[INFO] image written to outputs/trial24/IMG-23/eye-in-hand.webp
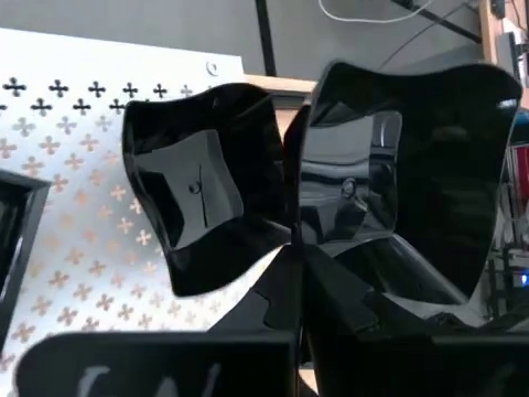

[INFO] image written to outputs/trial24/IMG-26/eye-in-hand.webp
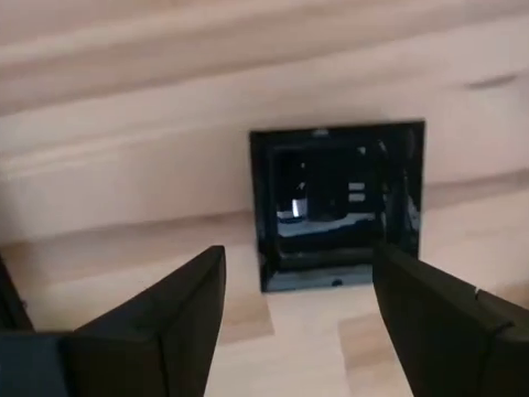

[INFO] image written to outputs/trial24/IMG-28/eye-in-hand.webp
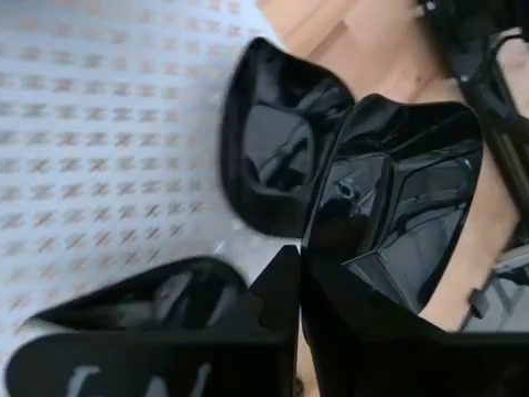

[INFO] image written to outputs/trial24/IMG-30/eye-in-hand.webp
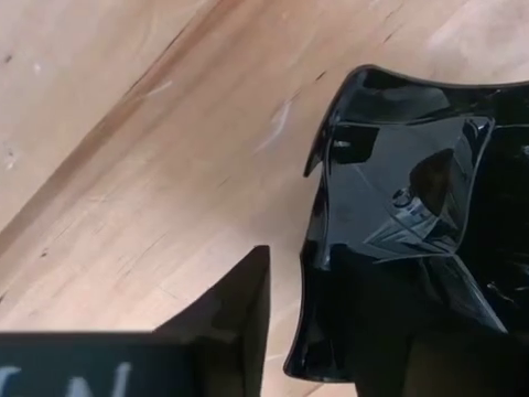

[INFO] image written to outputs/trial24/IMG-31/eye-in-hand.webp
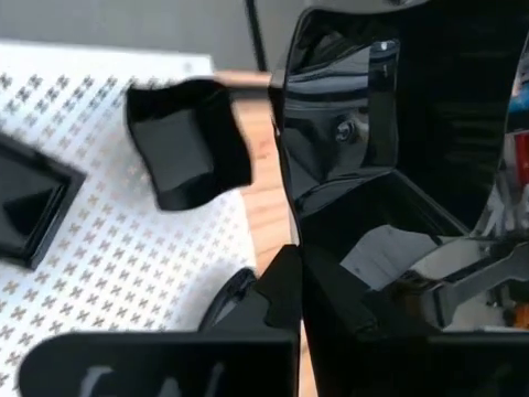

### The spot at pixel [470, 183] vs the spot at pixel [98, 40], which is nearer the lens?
The spot at pixel [470, 183] is closer.

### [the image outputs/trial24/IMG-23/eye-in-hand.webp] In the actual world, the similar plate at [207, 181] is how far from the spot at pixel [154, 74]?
Somewhere around 0.062 meters.

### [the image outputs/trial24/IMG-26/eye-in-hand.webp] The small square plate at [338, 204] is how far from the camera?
Close to 0.135 meters.

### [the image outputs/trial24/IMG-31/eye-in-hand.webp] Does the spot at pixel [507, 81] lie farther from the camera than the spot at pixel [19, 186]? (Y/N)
N

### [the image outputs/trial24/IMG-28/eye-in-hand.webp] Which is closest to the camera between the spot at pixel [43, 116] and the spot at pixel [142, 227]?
The nearer one is the spot at pixel [43, 116].

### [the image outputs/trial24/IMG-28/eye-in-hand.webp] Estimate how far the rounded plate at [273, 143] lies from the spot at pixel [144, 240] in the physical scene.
The distance is about 0.077 meters.

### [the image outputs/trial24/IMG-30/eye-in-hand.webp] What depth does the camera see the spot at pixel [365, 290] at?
The camera is 0.077 meters from the spot at pixel [365, 290].

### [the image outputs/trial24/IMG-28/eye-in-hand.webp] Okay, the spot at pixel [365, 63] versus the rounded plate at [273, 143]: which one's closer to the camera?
The rounded plate at [273, 143], by the look of it.

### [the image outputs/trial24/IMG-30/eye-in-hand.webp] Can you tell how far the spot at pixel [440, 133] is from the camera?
0.089 meters.

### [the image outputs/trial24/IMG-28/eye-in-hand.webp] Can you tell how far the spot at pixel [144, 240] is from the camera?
About 0.172 meters.

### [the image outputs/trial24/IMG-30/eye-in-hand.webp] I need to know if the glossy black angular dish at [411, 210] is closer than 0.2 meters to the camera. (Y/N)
Y

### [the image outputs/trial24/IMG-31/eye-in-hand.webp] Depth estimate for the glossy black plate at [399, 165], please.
Its depth is about 0.136 meters.

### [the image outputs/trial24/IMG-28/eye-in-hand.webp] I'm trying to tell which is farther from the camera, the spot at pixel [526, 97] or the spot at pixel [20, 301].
The spot at pixel [526, 97] is the farther one.

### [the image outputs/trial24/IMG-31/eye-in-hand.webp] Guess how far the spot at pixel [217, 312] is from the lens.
0.265 meters, roughly.

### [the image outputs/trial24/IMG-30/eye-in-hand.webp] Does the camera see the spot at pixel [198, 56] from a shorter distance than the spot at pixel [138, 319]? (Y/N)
Y

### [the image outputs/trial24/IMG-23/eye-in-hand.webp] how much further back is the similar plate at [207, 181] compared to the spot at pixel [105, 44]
Depth difference is 0.032 meters.

